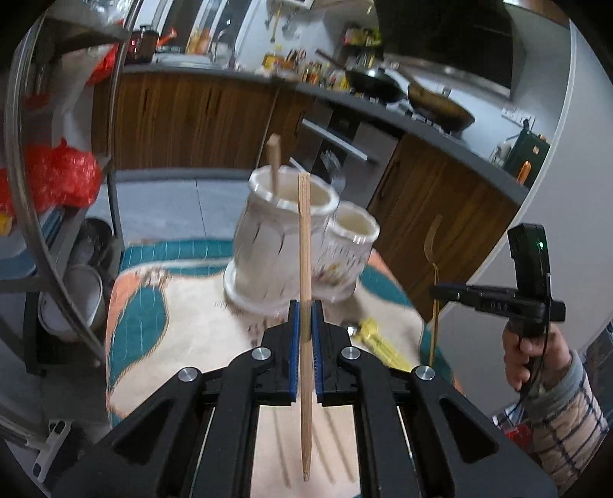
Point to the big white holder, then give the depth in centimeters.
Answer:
[276, 245], 20.1 centimeters

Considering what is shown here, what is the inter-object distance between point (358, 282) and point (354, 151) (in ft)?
1.778

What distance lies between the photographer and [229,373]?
6.8 cm

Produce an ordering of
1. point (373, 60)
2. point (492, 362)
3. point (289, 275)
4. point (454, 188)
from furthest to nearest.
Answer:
point (373, 60) → point (454, 188) → point (492, 362) → point (289, 275)

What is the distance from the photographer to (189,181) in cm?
145.7

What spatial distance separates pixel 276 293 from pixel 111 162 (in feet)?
2.468

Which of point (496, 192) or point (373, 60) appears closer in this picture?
point (496, 192)

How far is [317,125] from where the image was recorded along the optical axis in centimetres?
97.7

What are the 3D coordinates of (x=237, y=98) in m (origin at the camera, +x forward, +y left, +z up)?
(1.216, 0.416, 0.959)

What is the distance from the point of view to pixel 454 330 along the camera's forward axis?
426 mm

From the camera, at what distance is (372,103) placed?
66.4cm

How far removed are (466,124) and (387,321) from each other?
2.940 ft

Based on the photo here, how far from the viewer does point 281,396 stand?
65 millimetres

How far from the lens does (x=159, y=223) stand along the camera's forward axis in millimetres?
1058

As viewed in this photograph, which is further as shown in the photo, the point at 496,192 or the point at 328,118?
the point at 328,118

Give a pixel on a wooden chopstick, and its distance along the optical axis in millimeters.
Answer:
(304,245), 130 millimeters

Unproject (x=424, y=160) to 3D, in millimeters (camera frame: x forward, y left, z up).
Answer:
(574, -344, 258)

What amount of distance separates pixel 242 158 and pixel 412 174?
49.72 inches

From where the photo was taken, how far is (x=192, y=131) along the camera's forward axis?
1.234 m
